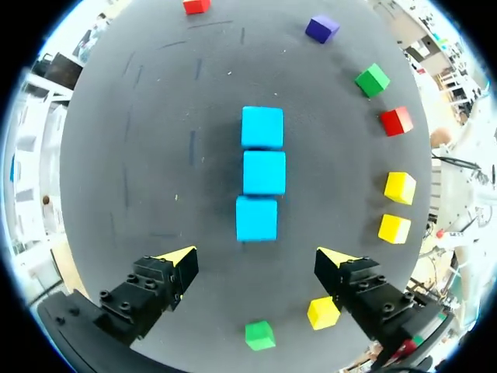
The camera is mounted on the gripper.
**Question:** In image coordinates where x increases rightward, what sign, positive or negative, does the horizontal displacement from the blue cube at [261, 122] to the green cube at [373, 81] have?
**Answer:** positive

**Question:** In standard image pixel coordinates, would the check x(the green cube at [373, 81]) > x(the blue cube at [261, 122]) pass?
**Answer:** yes

